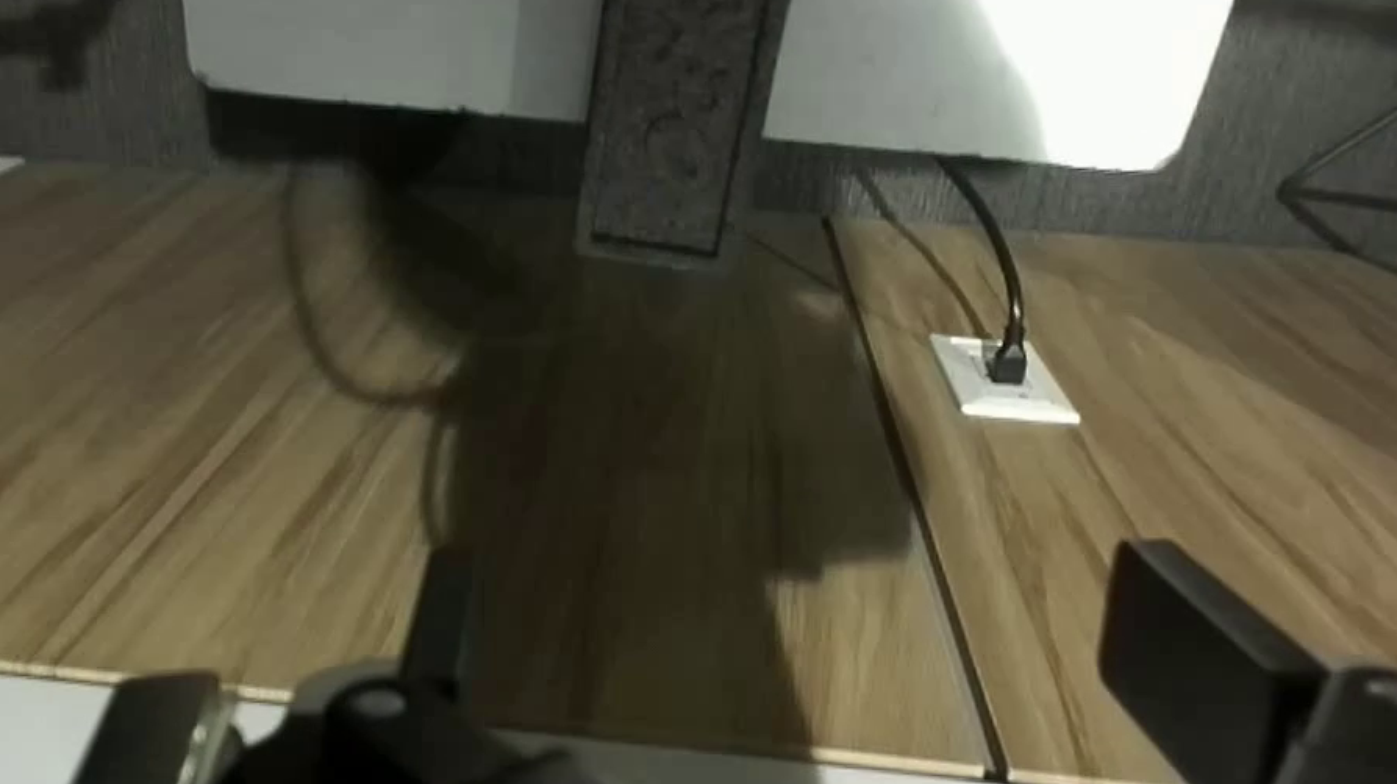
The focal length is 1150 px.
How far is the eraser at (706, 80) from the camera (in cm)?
32.7
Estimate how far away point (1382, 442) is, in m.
0.824
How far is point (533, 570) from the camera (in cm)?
63.4
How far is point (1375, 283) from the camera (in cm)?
115.6
